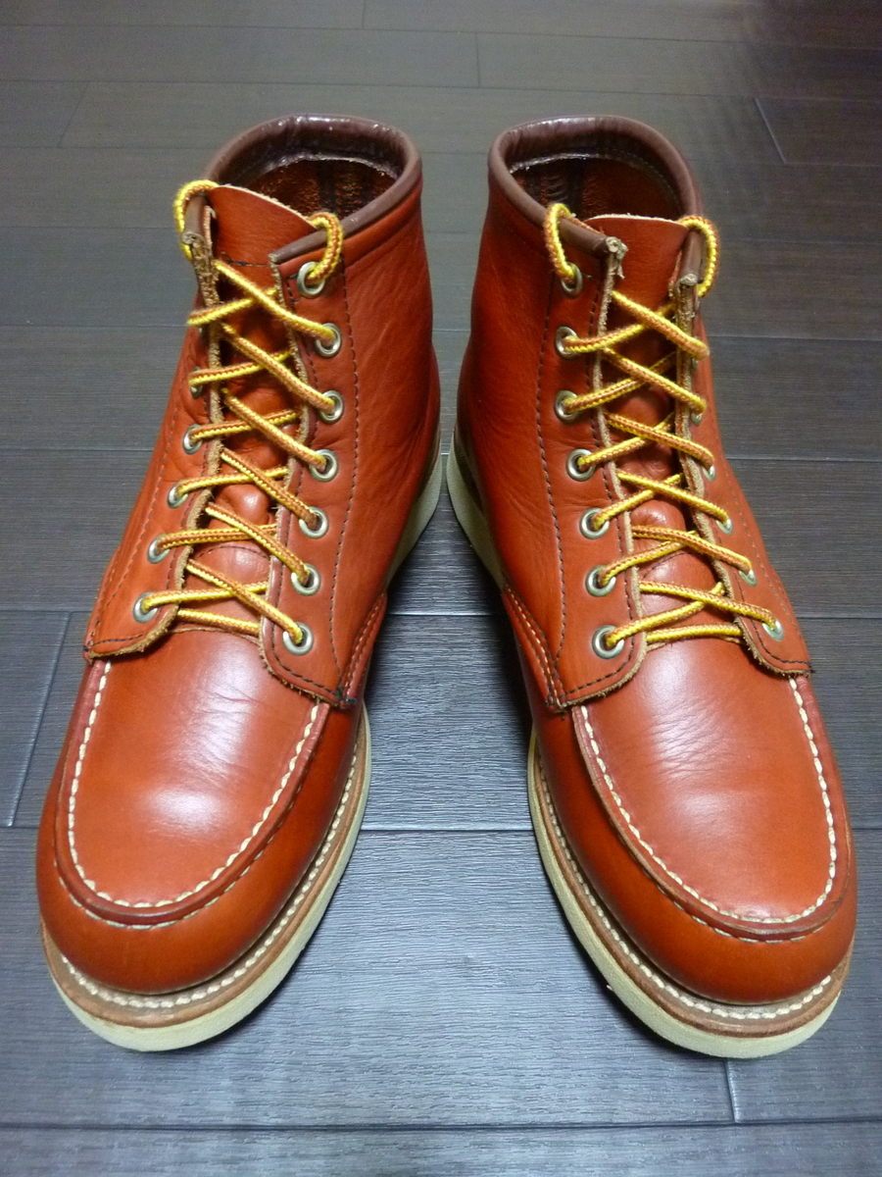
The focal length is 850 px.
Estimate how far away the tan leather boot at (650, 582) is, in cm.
30.3
